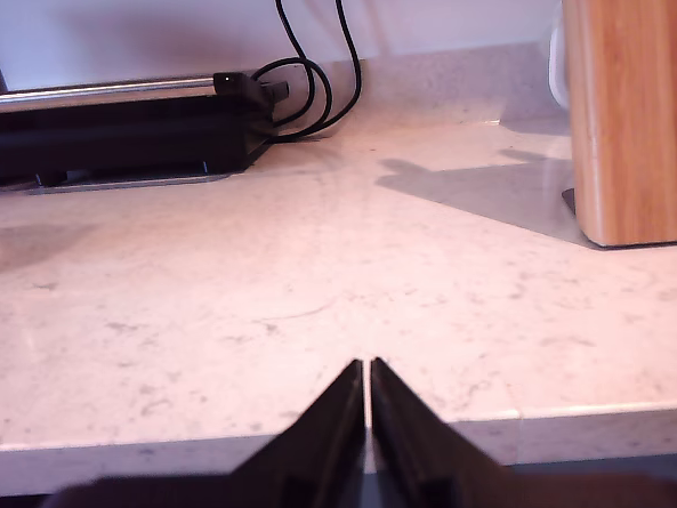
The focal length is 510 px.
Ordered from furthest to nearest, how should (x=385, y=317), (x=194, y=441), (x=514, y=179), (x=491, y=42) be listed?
(x=491, y=42)
(x=514, y=179)
(x=385, y=317)
(x=194, y=441)

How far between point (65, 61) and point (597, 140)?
0.685m

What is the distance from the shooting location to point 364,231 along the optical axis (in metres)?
0.333

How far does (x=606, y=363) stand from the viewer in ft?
0.583

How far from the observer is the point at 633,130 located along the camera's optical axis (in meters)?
0.260

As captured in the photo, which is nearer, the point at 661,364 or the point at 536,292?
the point at 661,364

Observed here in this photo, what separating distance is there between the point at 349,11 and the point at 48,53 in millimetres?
398

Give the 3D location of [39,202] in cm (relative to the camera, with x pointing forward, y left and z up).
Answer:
(52.4, 29.5, 5.1)

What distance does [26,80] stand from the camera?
27.95 inches

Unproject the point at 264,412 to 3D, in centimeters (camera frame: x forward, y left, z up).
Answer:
(17.6, 2.5, -5.4)

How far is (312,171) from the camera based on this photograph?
51.9cm

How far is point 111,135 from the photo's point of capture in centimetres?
51.3

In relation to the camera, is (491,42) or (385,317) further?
(491,42)

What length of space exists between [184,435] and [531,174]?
0.343 metres

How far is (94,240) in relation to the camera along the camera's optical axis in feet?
1.258

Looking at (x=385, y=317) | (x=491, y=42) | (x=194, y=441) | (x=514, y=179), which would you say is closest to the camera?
(x=194, y=441)

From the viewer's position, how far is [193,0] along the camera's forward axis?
0.673 metres

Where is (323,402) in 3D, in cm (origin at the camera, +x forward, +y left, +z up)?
(10.5, 0.3, -3.1)

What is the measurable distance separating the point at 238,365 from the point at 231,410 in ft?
0.085

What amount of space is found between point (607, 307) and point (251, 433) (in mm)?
151

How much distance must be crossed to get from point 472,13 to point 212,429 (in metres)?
0.656

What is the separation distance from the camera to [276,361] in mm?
203
